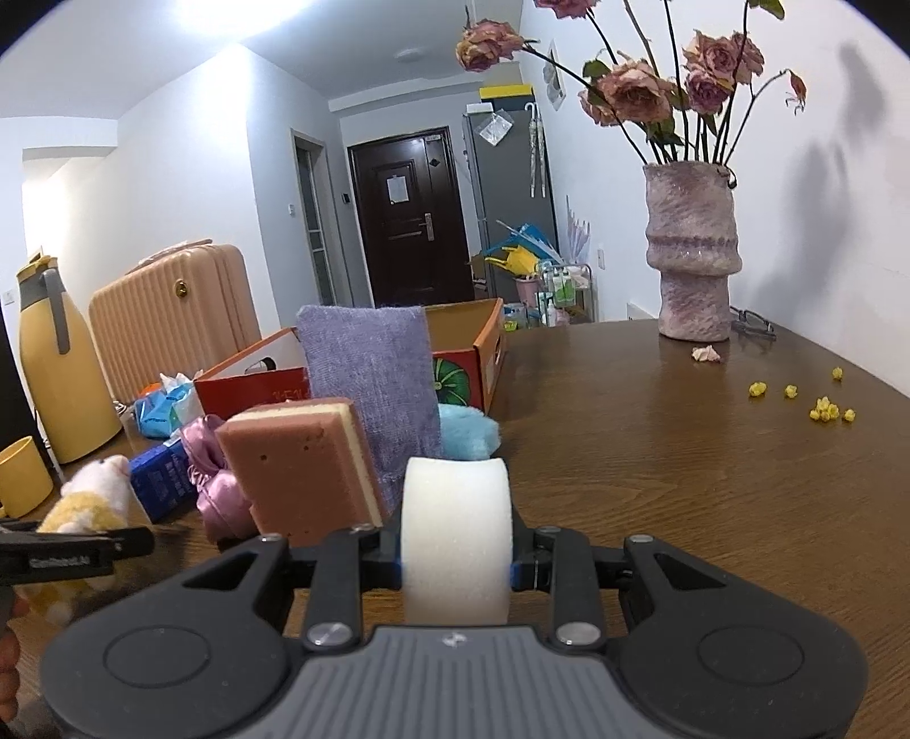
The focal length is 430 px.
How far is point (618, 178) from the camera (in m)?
1.27
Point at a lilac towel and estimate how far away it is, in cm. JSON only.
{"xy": [371, 357], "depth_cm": 25.0}
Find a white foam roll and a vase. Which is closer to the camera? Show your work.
White foam roll: at (456, 509), depth ≈ 10.2 cm
Vase: at (693, 240), depth ≈ 42.9 cm
Compare the depths: 10.2 < 42.9
Closer to the camera: white foam roll
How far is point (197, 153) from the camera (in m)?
2.18
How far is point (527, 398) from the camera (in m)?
0.41
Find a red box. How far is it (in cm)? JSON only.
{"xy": [244, 386], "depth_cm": 39.7}
